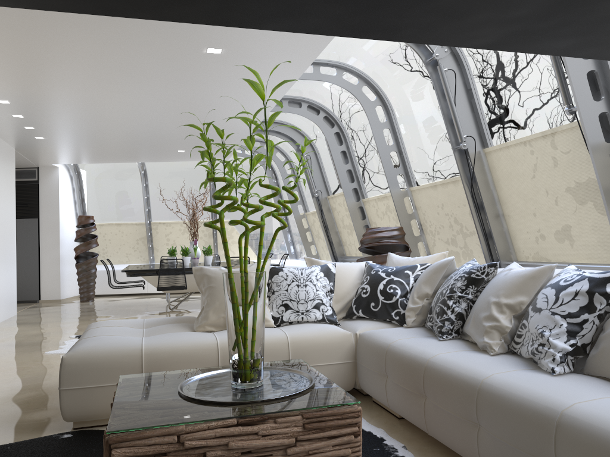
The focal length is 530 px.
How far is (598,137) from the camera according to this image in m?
3.61

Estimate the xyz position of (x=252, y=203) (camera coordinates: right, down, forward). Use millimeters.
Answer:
(-1246, -605, 12627)

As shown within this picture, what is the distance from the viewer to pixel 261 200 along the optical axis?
2496 millimetres

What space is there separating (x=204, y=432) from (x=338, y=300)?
2.23m

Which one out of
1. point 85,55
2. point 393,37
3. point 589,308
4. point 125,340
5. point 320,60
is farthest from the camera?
point 320,60

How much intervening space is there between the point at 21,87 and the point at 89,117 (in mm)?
1419

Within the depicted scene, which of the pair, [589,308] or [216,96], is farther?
[216,96]

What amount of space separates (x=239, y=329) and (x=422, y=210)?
4493mm

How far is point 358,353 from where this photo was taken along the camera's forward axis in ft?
11.6

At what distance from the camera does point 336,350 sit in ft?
11.6

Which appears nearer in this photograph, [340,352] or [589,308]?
[589,308]

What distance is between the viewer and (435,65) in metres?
5.03

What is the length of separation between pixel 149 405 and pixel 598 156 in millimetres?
3239

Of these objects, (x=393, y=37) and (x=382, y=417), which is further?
(x=382, y=417)

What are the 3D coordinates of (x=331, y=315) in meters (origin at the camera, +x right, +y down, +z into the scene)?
(0.19, 0.63, 3.83)

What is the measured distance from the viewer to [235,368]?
2369mm

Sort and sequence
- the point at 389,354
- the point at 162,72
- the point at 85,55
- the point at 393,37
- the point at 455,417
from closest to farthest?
the point at 393,37 < the point at 455,417 < the point at 389,354 < the point at 85,55 < the point at 162,72

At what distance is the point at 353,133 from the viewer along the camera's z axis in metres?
7.77

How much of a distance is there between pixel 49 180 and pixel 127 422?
1072cm

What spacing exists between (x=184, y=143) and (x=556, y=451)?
8.27 m

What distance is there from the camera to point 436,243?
6389mm

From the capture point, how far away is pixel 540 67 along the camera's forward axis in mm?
4174

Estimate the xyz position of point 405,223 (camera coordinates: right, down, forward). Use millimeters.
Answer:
(1257, -63, 6576)
